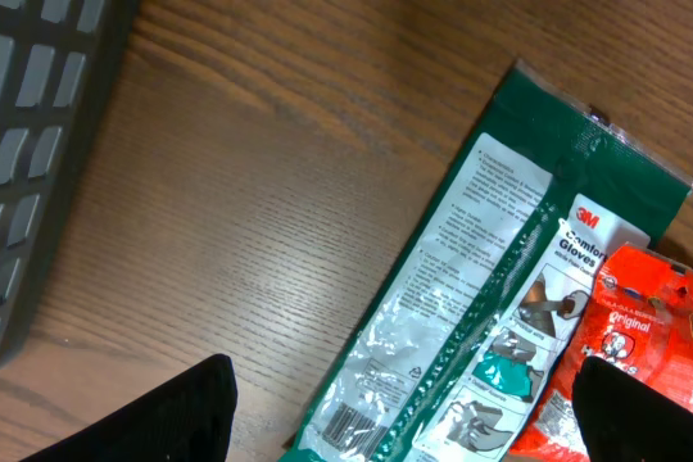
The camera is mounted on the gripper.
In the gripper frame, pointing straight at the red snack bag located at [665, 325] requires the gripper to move down.
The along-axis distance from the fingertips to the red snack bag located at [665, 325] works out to 12.9 centimetres.
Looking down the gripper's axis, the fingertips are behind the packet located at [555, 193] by 16.5 centimetres.
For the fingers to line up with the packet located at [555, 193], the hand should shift 9.2 centimetres right.
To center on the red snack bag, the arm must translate right.
